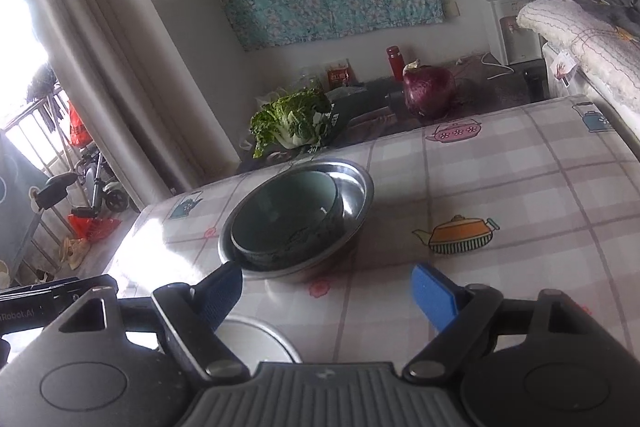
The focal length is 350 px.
Measured side to side, is the teal bowl @ <291, 217> larger than 20 centimeters?
=> No
Estimate the true distance between the steel bowl @ <355, 184> and the teal bowl @ <291, 217>. [centimetres] Digits only.
=> 7.2
